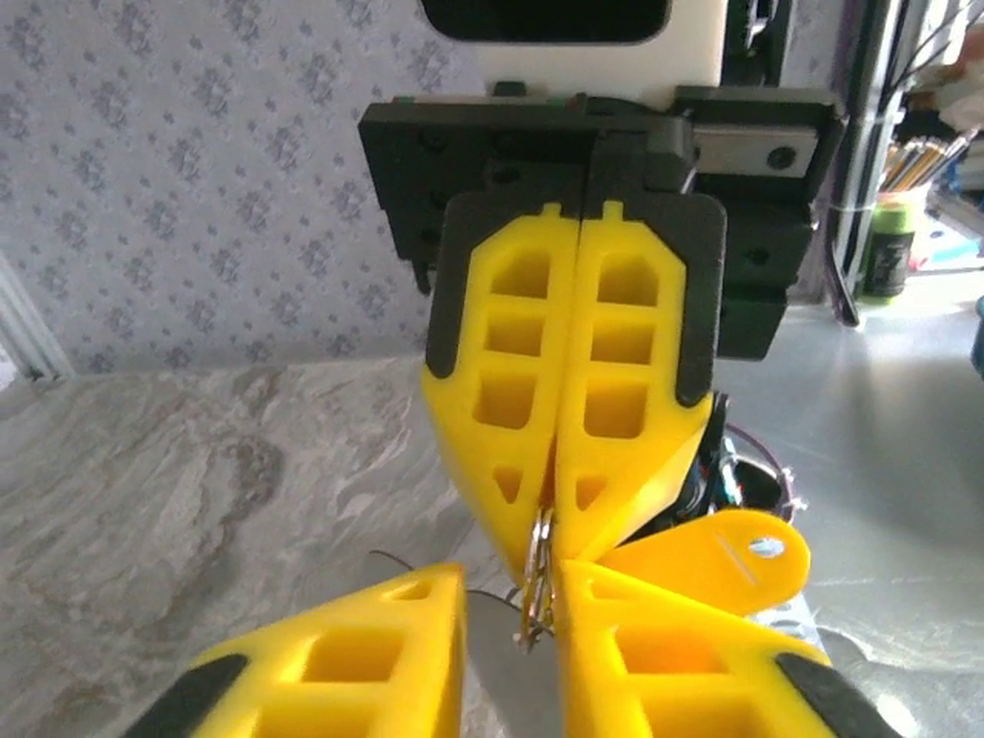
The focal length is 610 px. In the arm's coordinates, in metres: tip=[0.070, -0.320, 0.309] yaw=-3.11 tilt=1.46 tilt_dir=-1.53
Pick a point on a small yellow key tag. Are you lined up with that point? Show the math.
Small yellow key tag: pixel (746, 560)
Spot straight below the gripper: below the image
Offset right in the image ~ 0.039 m
Offset up in the image ~ 0.007 m
Image right, in the arm's axes = (cos(yaw), sin(yaw)) = (cos(-3.11), sin(-3.11)) = (-1.000, -0.032)
Image up, in the arm's axes = (-sin(yaw), cos(yaw)) = (0.032, -1.000)
Move = offset right * image right + offset up * image up = 0.039 * (-1.000, -0.032) + 0.007 * (0.032, -1.000) = (-0.039, -0.008) m
New position = tip + move = (0.070, -0.320) + (-0.039, -0.008) = (0.031, -0.328) m
Distance to move = sqrt((-0.039)**2 + (-0.008)**2) = 0.040 m
Lined up (within 0.02 m)? 0.040 >= 0.02, so no
